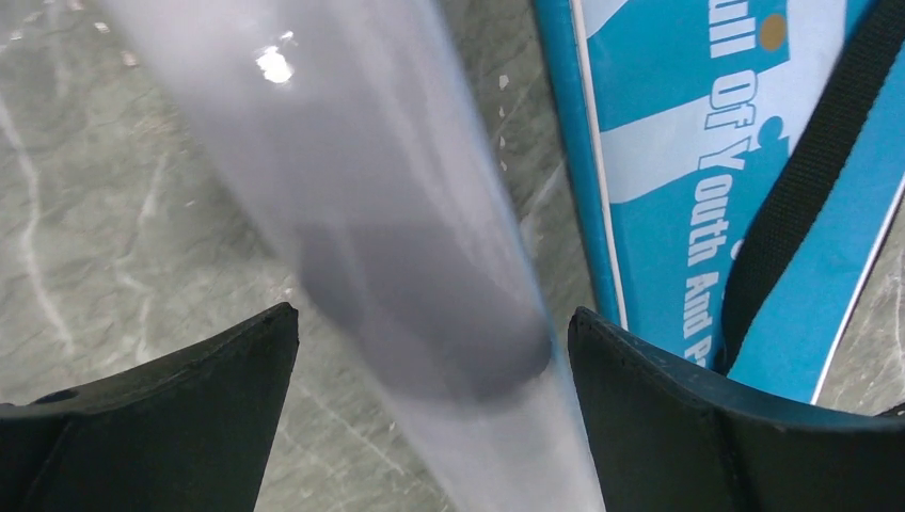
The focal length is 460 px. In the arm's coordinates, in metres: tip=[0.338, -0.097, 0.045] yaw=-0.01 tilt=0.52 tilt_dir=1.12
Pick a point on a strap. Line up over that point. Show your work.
Strap: pixel (796, 197)
Spot straight below the gripper: (424, 292)
Error right in the image ~ 0.149 m
Error up in the image ~ 0.026 m
Image right, in the arm's axes = (cos(yaw), sin(yaw)) = (cos(-0.01), sin(-0.01)) = (1.000, -0.010)
Image up, in the arm's axes = (-sin(yaw), cos(yaw)) = (0.010, 1.000)
Move = error right * image right + error up * image up = 0.149 * (1.000, -0.010) + 0.026 * (0.010, 1.000) = (0.149, 0.025) m
Goal = tip + move = (0.338, -0.097) + (0.149, 0.025) = (0.487, -0.072) m
Distance to move = sqrt(0.149**2 + 0.025**2) = 0.151 m
Lined up already (within 0.02 m)? 0.151 >= 0.02, so no
